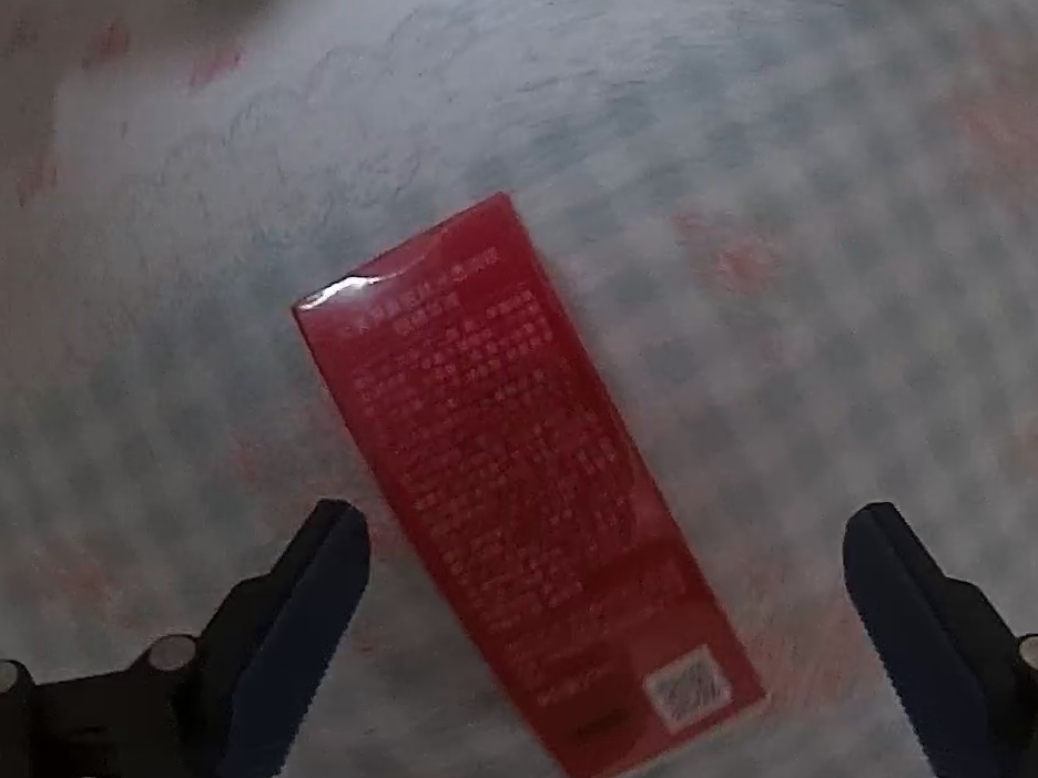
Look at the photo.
In this image, is the flat red box narrower than 17 millimetres? (Y/N) N
